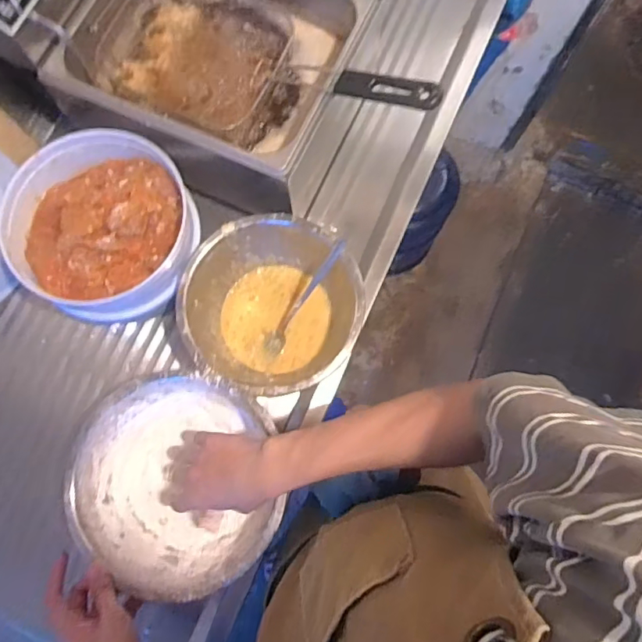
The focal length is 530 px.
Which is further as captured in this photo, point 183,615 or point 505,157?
point 505,157

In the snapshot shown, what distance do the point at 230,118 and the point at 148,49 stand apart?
0.496 feet

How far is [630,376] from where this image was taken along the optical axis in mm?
1563

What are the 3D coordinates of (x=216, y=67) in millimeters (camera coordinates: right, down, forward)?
(-137, -332, 692)

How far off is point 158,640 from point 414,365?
1.024 m

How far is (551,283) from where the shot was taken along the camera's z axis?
1592 millimetres

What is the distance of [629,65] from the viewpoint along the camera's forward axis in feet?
5.976

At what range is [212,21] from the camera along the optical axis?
0.712 metres

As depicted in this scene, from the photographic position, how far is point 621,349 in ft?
5.142

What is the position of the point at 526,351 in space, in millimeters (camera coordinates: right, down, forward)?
(620, 93, 1591)

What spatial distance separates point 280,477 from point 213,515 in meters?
0.147

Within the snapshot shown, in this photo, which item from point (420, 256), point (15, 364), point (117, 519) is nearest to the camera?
point (117, 519)

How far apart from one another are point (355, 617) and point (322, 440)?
6.47 inches

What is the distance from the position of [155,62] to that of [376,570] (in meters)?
0.665

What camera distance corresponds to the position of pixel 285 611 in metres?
0.440

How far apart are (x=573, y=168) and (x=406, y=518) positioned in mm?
1555

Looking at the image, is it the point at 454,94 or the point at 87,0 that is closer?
the point at 87,0

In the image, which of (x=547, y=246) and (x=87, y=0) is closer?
(x=87, y=0)

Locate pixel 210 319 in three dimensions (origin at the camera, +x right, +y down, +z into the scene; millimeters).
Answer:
(-143, -3, 685)

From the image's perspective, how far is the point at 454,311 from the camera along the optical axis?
1.528 meters

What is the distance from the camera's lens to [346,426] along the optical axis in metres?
0.468

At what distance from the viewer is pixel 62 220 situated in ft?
2.064

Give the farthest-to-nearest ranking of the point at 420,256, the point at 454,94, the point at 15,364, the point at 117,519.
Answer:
1. the point at 420,256
2. the point at 454,94
3. the point at 15,364
4. the point at 117,519
